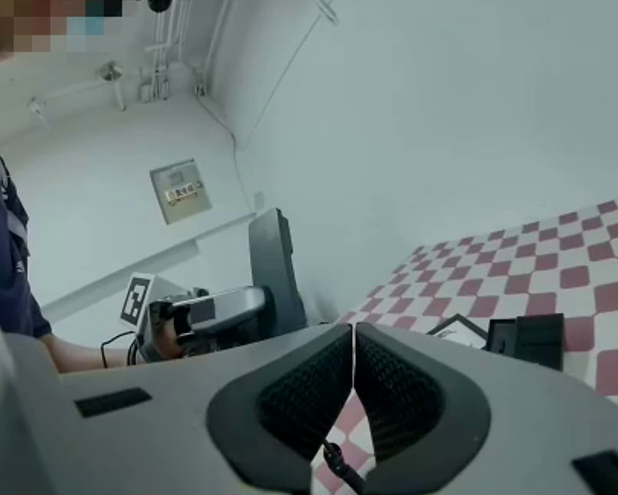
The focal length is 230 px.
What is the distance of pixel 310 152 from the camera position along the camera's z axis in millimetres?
1461

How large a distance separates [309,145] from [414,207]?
0.830 meters

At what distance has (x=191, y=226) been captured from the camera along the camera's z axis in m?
2.184

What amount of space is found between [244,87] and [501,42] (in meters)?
1.984

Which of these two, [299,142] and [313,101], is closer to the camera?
[313,101]

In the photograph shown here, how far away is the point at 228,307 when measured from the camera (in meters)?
0.216

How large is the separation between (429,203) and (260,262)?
0.946 meters

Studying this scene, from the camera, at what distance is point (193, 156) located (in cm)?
223.9

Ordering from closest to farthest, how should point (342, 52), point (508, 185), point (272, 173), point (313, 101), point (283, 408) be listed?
point (283, 408)
point (508, 185)
point (342, 52)
point (313, 101)
point (272, 173)

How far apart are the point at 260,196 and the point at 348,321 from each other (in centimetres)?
188.8

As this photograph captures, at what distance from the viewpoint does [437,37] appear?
55.8 cm

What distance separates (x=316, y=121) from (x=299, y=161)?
362 mm

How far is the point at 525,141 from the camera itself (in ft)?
1.674

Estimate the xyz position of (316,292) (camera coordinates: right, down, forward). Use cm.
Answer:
(7.1, 45.4, 234.2)

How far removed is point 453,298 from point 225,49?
2635 mm

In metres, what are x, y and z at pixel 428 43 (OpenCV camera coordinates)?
(0.431, -0.781, 0.598)

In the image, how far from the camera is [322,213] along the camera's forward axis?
5.418 feet

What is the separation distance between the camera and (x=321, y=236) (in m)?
1.798

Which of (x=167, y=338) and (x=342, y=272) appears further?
(x=342, y=272)

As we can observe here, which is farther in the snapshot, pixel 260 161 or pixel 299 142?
pixel 260 161

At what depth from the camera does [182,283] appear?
7.039 ft

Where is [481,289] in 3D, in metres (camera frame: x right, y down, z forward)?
(0.452, 0.129, 0.514)

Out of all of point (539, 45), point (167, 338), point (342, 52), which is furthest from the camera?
point (342, 52)
